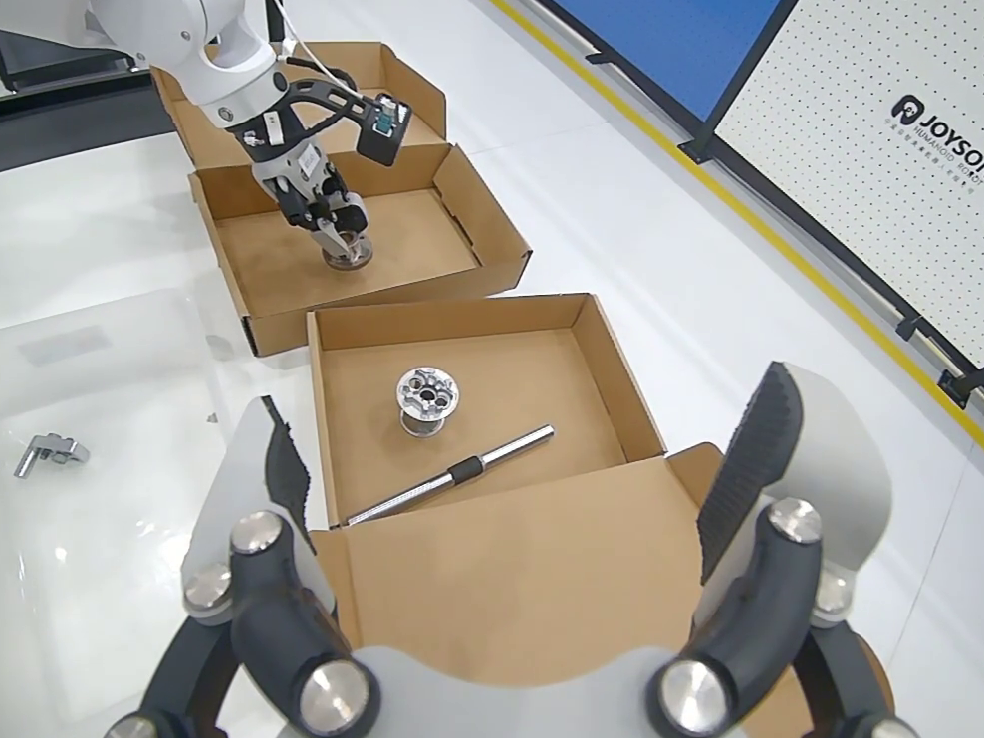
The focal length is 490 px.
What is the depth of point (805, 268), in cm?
162.2
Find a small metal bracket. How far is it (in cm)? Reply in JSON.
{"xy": [51, 452], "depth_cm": 37.3}
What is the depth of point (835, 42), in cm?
152.0
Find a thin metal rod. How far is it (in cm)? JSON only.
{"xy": [456, 472], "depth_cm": 45.3}
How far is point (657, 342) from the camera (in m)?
1.168
